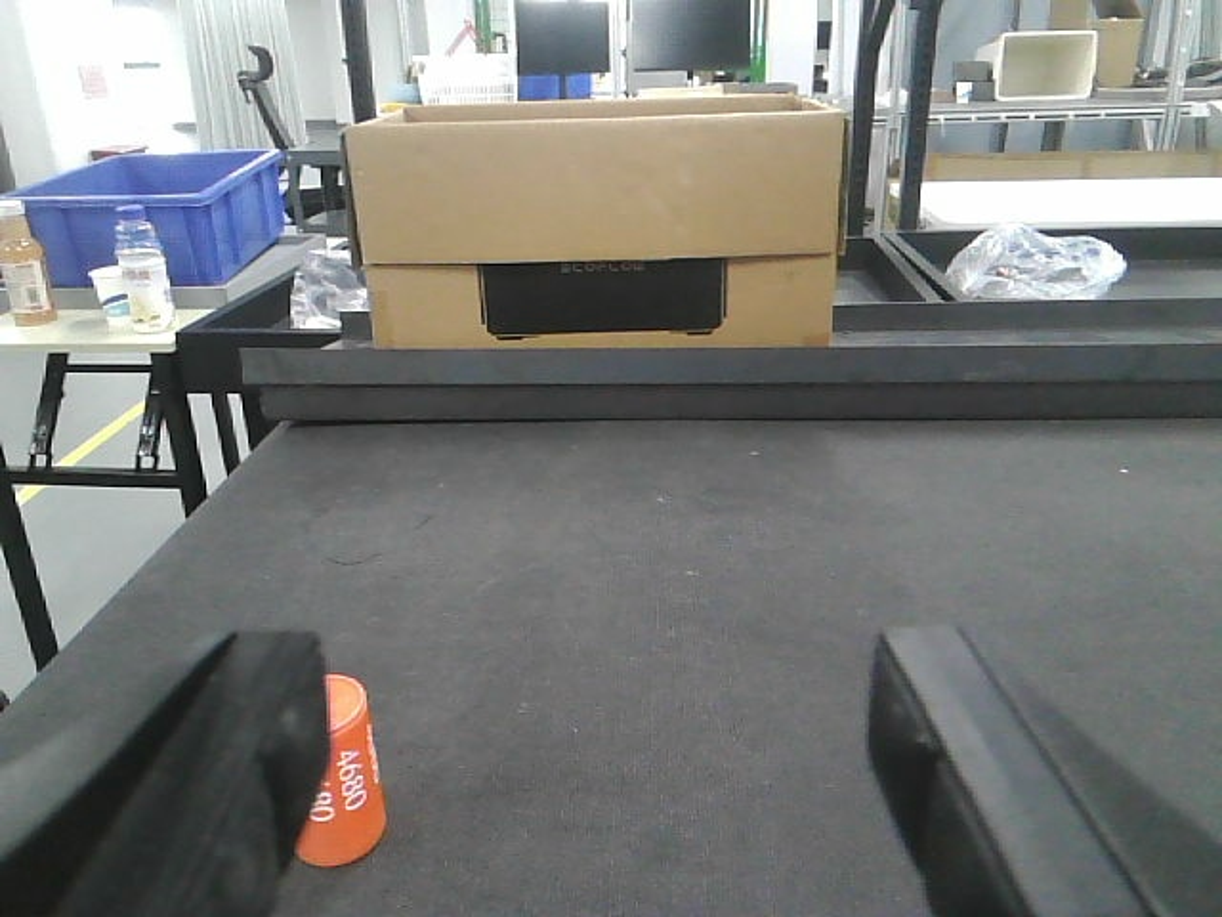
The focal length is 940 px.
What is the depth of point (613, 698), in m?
0.55
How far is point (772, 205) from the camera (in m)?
0.86
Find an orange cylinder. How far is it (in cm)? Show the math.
Location: (344, 780)
Endpoints: (336, 866), (366, 690)
Apparent size = sqrt((366 - 336)^2 + (866 - 690)^2) = 179 px
Real size: about 8.2 cm
Depth = focal length * real size / apparent size = 940 * 8.2 / 179 = 43.1 cm
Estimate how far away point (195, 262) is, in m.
1.41
